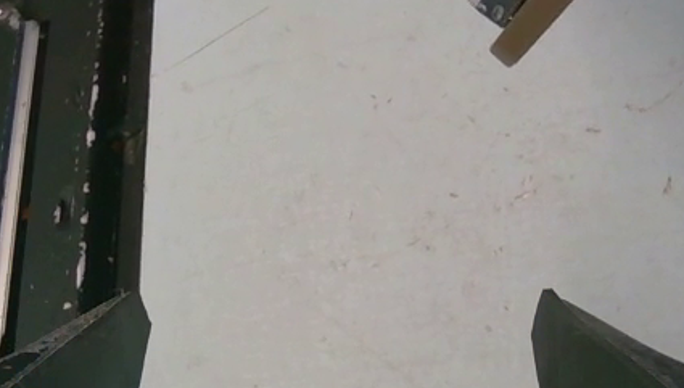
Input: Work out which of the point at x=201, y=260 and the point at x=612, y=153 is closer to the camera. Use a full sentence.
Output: When the point at x=201, y=260 and the point at x=612, y=153 are compared by distance to the camera, the closer is the point at x=612, y=153.
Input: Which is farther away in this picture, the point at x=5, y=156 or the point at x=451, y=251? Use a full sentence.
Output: In this photo, of the point at x=5, y=156 and the point at x=451, y=251, the more distant one is the point at x=5, y=156.
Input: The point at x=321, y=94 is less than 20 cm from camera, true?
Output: No
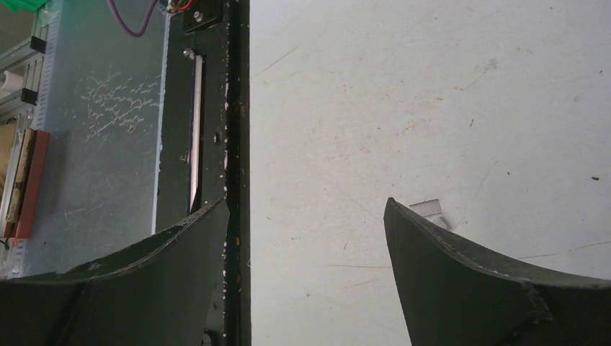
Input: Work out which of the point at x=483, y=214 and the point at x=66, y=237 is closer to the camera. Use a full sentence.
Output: When the point at x=483, y=214 and the point at x=66, y=237 are compared by distance to the camera, the closer is the point at x=483, y=214.
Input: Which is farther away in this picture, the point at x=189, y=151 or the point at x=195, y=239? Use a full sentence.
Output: In this photo, of the point at x=189, y=151 and the point at x=195, y=239, the more distant one is the point at x=189, y=151.
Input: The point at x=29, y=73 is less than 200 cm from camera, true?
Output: Yes
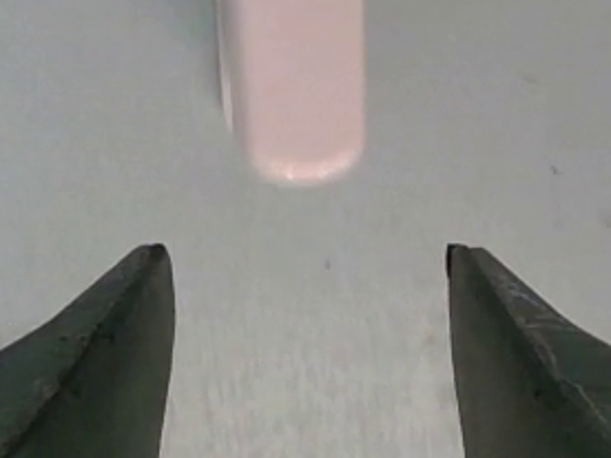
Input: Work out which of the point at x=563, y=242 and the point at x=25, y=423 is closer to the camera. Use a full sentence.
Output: When the point at x=563, y=242 and the point at x=25, y=423 are compared by distance to the camera, the closer is the point at x=25, y=423.
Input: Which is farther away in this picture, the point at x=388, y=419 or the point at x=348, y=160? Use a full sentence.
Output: In this photo, of the point at x=388, y=419 and the point at x=348, y=160, the more distant one is the point at x=388, y=419.
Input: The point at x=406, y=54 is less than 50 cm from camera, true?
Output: Yes
